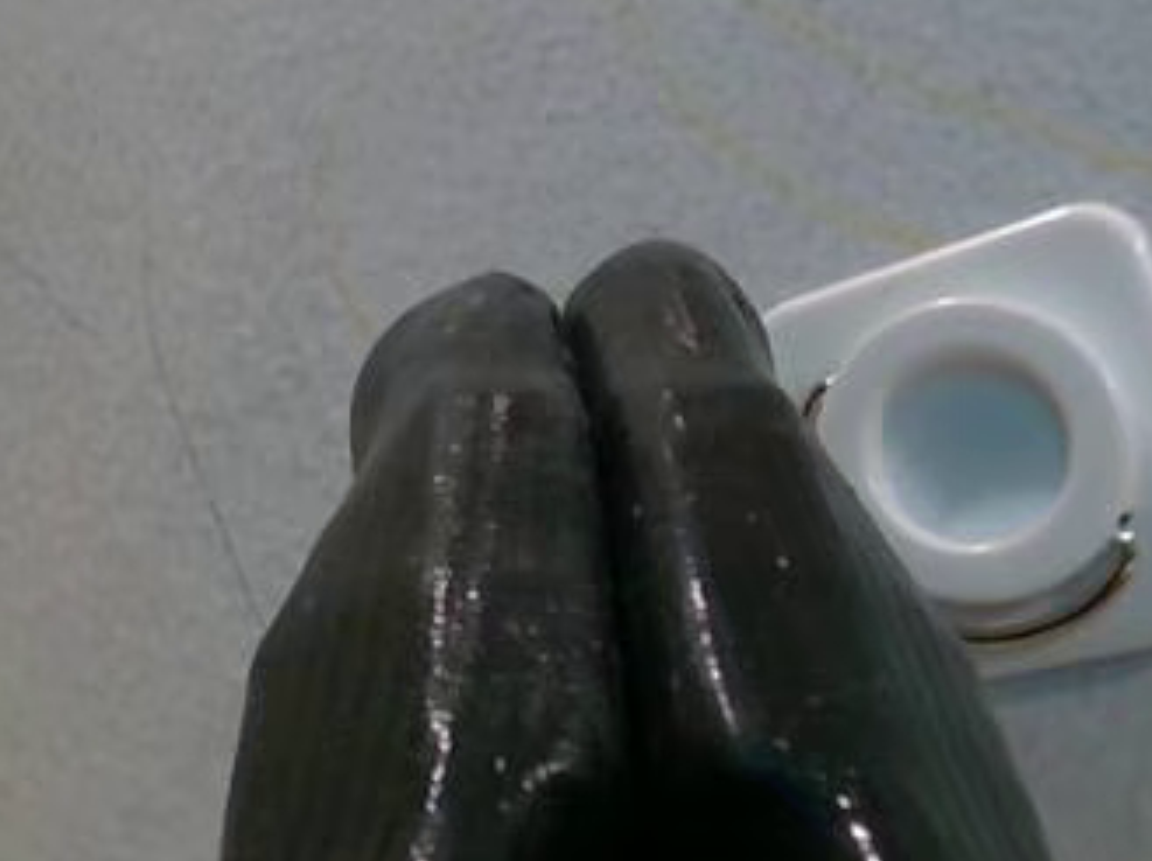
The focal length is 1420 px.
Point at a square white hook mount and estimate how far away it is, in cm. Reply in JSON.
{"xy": [1006, 390], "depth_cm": 13.3}
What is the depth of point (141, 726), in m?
0.190
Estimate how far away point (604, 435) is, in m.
0.075
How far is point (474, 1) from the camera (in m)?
0.183
